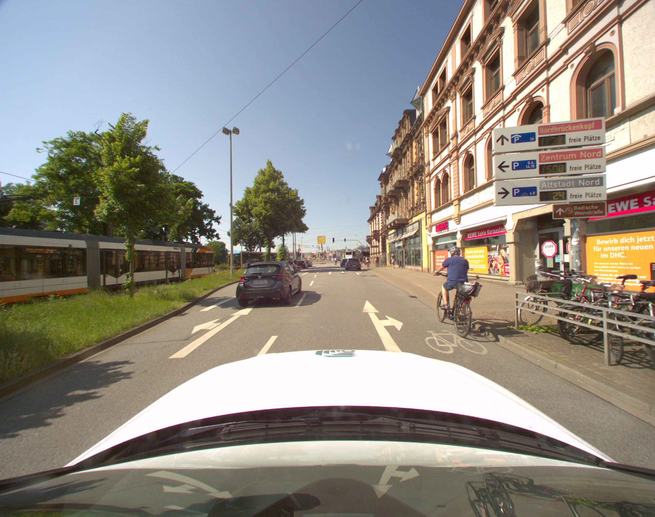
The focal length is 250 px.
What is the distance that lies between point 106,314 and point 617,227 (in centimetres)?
1520

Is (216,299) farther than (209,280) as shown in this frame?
No

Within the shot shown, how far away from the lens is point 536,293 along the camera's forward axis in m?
4.71

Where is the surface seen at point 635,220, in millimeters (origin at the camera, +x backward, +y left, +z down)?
(-8028, -9947, -1181)

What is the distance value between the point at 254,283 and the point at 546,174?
7873 mm

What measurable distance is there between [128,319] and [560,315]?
881 centimetres

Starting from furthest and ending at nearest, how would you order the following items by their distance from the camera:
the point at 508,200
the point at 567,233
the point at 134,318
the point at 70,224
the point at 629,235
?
the point at 70,224
the point at 567,233
the point at 629,235
the point at 134,318
the point at 508,200

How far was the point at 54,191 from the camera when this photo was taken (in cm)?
2224

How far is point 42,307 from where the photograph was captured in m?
6.24

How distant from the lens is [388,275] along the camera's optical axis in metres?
20.5

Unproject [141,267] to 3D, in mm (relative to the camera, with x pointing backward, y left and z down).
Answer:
(-18864, 14641, 835)

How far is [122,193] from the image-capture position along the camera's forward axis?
8452 millimetres

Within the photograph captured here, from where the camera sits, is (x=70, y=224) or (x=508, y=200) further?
(x=70, y=224)

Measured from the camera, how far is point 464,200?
1523cm

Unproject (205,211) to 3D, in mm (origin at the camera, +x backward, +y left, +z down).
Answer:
(-51357, 26523, -9340)

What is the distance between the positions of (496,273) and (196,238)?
62107 mm

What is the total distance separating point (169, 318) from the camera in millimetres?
7063

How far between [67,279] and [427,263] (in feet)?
76.9

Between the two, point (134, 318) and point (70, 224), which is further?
point (70, 224)

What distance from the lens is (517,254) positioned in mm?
11073

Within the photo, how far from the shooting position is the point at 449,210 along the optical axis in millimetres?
17320

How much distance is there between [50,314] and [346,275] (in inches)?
650

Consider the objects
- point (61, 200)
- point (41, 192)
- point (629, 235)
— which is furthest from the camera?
point (41, 192)
